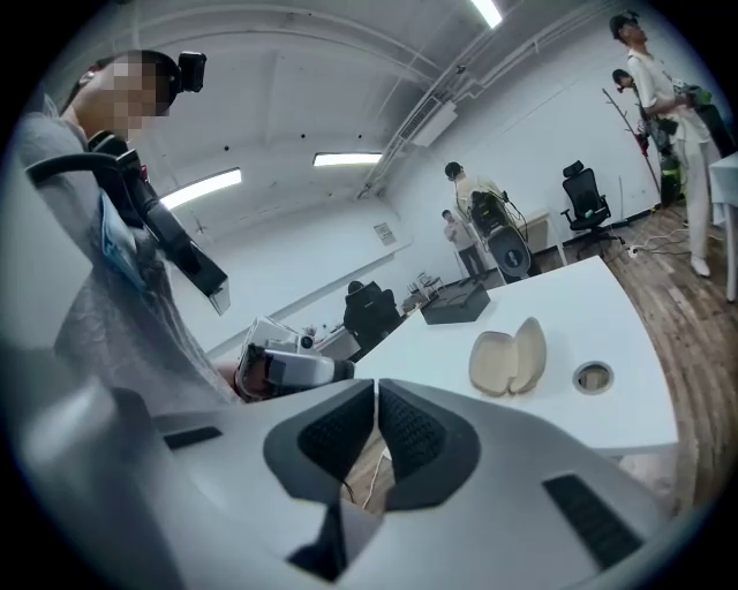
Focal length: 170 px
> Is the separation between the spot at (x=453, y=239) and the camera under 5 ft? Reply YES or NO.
NO.
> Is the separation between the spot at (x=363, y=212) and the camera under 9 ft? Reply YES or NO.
NO.
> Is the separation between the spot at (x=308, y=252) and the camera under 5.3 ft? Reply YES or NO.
NO.
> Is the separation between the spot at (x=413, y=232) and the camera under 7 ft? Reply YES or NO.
NO.
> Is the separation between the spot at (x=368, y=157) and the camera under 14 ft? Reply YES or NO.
YES.
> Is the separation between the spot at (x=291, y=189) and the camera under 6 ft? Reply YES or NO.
NO.
